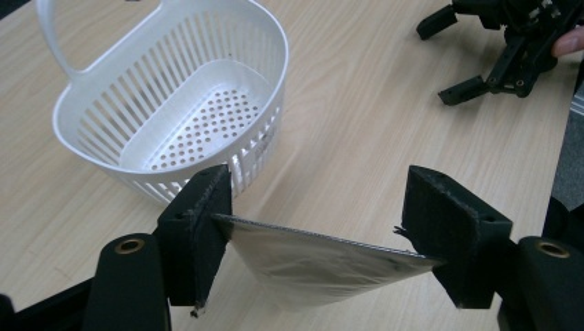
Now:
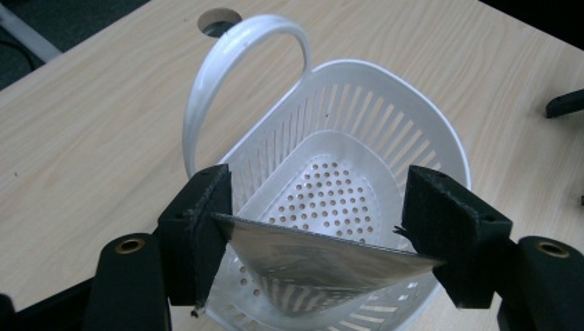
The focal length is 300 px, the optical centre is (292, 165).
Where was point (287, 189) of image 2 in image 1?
[192, 113]
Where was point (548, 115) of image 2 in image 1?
[421, 36]
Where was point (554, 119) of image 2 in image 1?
[428, 40]
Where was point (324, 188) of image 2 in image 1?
[224, 110]
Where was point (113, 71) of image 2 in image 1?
[39, 35]
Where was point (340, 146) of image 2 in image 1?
[235, 74]
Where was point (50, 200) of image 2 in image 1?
out of view
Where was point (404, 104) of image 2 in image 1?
[254, 18]
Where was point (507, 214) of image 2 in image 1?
[381, 116]
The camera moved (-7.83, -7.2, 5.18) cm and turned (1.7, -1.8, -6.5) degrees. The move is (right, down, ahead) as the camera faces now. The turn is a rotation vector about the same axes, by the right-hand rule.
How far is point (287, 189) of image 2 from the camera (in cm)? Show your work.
Match in image 1: (192, 113)
Lens distortion: small
Corrected for the turn = (192, 113) rotated by (-1.7, 1.8, 6.5) degrees = (209, 112)
Disparity in x = 209 - 287 = -78 px
Pixels from centre = 209 - 292 = -83 px
Depth = (focal length * move right - pixels from centre * move ahead) / disparity = (300 * (-7.83) - (-83) * 5.18) / (-78) = (-2349 - (-429.94)) / (-78) = -1919.06 / (-78) = 24.6 cm
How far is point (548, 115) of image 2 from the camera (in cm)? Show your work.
Match in image 1: (421, 36)
Lens distortion: small
Corrected for the turn = (421, 36) rotated by (-1.7, 1.8, 6.5) degrees = (444, 61)
Disparity in x = 444 - 548 = -104 px
Pixels from centre = 444 - 292 = 152 px
Depth = (focal length * move right - pixels from centre * move ahead) / disparity = (300 * (-7.83) - 152 * 5.18) / (-104) = (-2349 - 787.36) / (-104) = -3136.36 / (-104) = 30.2 cm
